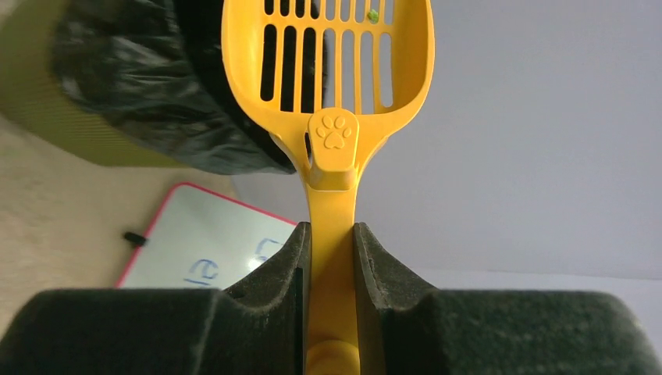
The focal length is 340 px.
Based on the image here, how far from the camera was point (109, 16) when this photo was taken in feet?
0.733

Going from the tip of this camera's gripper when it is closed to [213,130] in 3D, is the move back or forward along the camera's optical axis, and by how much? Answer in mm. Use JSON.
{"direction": "forward", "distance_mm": 125}

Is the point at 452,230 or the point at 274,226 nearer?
the point at 274,226

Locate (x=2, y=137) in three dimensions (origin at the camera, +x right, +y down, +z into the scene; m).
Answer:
(-0.374, -0.062, 0.375)

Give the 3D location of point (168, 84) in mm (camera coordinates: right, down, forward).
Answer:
(-116, -74, 230)

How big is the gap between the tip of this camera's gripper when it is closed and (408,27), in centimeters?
11.6

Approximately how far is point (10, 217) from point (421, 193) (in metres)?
0.599

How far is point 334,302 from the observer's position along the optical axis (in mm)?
130

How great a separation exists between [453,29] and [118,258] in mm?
589

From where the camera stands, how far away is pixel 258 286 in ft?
0.257

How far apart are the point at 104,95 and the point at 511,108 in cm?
53.7

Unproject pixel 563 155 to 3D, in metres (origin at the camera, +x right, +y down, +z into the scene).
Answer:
(0.373, -0.063, 0.554)

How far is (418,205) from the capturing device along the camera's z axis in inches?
26.46

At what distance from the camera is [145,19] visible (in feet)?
0.721

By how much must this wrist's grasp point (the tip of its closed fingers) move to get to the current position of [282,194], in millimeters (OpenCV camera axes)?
(-120, -11, 610)

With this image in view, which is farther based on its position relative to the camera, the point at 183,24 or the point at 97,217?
the point at 97,217

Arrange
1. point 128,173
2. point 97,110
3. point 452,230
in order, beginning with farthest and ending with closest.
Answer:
point 452,230
point 128,173
point 97,110

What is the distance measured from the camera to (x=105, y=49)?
0.219m

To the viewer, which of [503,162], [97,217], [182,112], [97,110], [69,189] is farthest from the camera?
[503,162]

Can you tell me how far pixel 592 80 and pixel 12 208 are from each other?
2.534 feet

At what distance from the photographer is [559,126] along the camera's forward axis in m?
0.535

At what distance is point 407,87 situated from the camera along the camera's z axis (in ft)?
0.560

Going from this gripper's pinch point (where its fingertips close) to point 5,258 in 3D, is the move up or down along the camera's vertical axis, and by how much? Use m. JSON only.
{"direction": "down", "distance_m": 0.057}

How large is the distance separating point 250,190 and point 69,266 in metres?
0.391

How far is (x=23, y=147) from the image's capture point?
1.283 feet

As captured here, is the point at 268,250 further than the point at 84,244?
Yes

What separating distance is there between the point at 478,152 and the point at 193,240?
49.3 centimetres
